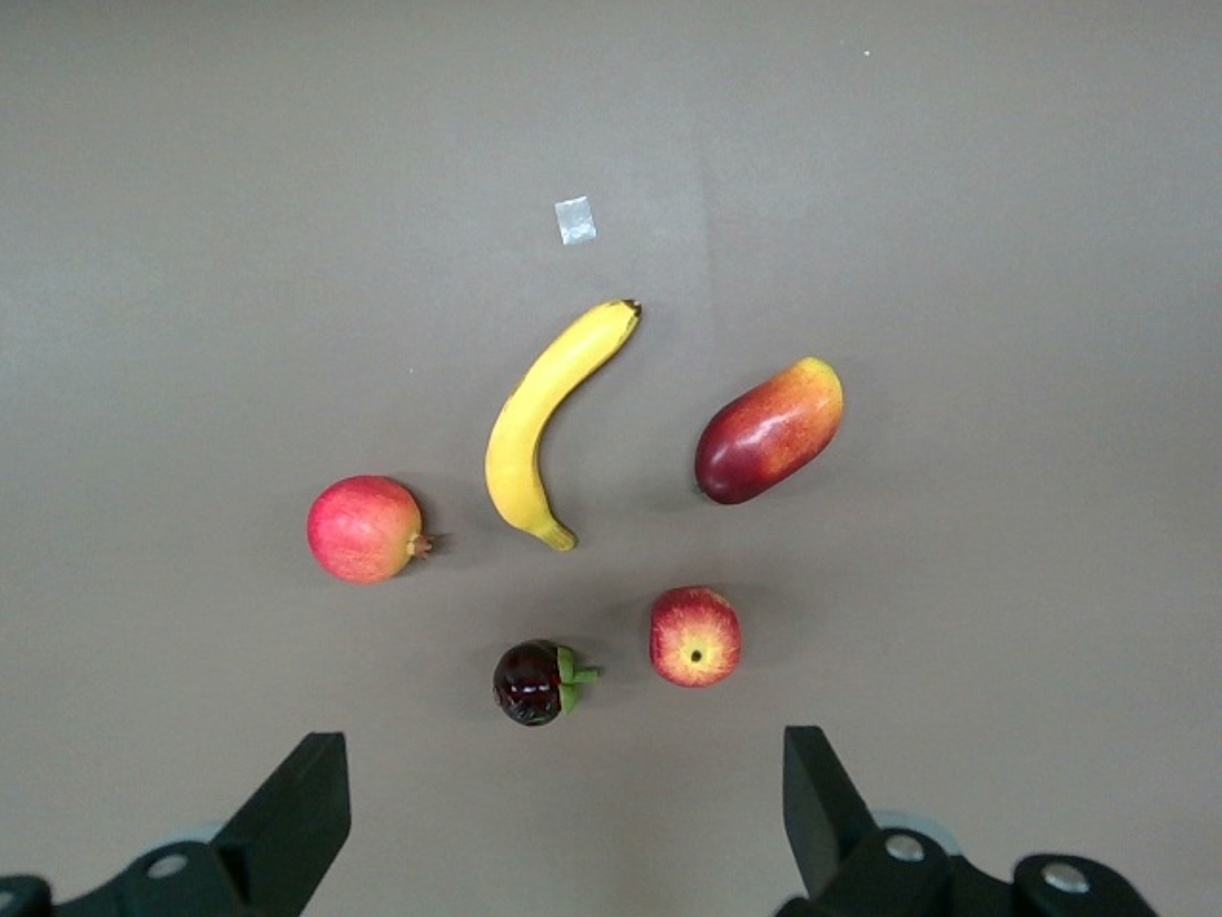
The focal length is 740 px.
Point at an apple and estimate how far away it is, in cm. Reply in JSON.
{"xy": [694, 637], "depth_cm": 51.5}
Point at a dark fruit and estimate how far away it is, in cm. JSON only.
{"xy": [533, 682], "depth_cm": 54.1}
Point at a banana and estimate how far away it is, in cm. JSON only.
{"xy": [543, 423], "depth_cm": 52.3}
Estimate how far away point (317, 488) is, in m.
0.570
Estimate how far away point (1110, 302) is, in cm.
52.1
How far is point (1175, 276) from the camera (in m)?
0.517
